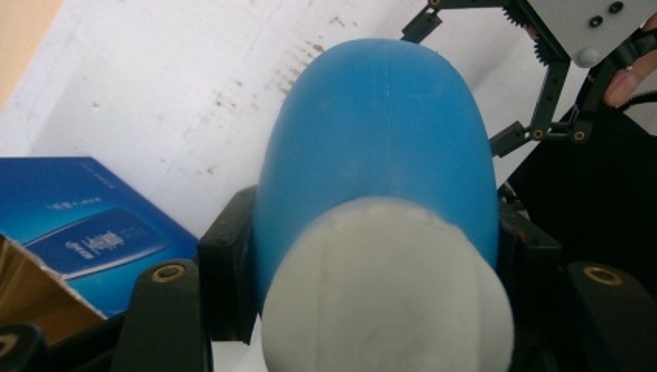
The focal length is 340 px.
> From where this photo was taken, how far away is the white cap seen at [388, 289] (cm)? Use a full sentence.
From the viewpoint of this photo, the white cap seen at [388, 289] is 5.7cm away.
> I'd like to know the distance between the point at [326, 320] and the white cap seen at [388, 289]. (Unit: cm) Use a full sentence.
As the crow flies, the point at [326, 320] to the white cap seen at [388, 289] is 1.2cm.
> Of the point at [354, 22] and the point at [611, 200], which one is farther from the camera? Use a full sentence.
Depth comparison of the point at [611, 200] and the point at [354, 22]: the farther is the point at [611, 200].
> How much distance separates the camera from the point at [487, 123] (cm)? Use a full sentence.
Measured from the camera, the point at [487, 123] is 38.1cm away.
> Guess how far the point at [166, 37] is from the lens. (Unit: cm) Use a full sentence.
The depth at the point at [166, 37] is 37.2cm.
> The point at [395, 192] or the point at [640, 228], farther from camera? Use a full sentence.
Between the point at [395, 192] and the point at [640, 228], the greater distance from the camera belongs to the point at [640, 228].
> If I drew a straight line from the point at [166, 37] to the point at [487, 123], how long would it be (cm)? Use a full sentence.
The point at [166, 37] and the point at [487, 123] sit about 37.2cm from each other.
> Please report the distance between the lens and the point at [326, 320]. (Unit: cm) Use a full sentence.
The distance between the lens and the point at [326, 320] is 5.6cm.
